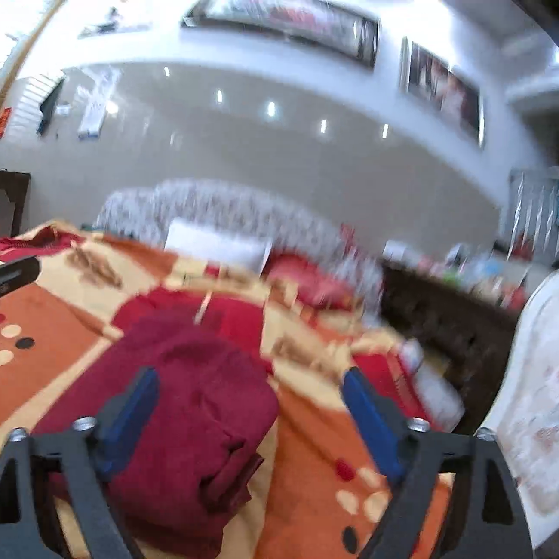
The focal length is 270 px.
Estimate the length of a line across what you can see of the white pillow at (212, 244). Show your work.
Real size ≈ 41.2 cm
Edges: (168, 233), (267, 258)
Size in the image = √((267 - 168)² + (258 - 233)²) = 102 px
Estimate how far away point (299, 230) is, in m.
1.091
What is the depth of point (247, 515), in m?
0.174
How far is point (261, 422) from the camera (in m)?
0.236
